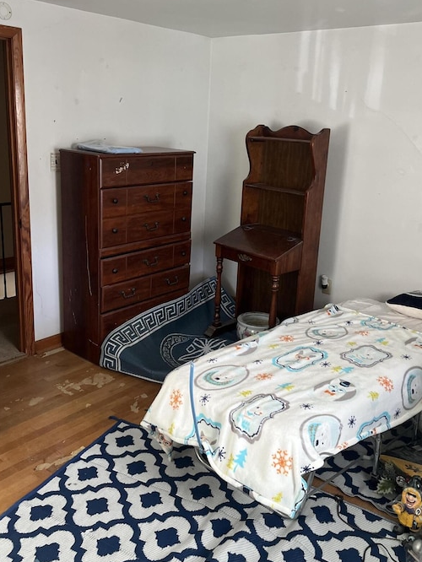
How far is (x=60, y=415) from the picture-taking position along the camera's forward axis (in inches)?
119

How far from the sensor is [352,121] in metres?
3.69

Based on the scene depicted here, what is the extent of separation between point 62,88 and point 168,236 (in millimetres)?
1207

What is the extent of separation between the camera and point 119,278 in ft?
11.7

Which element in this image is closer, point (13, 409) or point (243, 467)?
point (243, 467)

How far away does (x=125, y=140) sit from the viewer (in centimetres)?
392

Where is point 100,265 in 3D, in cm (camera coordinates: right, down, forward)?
(-70, -10, 341)

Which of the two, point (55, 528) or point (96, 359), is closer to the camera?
point (55, 528)

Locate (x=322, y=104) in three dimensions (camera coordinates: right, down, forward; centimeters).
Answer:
(80, -126, 381)

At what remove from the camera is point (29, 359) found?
366cm

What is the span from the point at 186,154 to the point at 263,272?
1120 millimetres

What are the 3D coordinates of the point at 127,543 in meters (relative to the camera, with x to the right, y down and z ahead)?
(-0.33, 1.03, 2.16)

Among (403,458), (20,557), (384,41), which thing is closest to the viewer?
(20,557)

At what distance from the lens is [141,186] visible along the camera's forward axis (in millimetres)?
3503

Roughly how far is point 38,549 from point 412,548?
144cm

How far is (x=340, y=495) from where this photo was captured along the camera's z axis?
2490mm

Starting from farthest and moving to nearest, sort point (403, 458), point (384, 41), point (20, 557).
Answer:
point (384, 41)
point (403, 458)
point (20, 557)

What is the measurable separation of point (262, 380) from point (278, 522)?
58 centimetres

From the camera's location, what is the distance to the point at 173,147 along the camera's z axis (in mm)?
4311

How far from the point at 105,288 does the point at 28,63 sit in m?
1.46

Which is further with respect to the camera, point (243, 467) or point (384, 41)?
point (384, 41)

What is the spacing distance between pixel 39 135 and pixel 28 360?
1489 millimetres

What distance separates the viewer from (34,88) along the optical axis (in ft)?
10.8
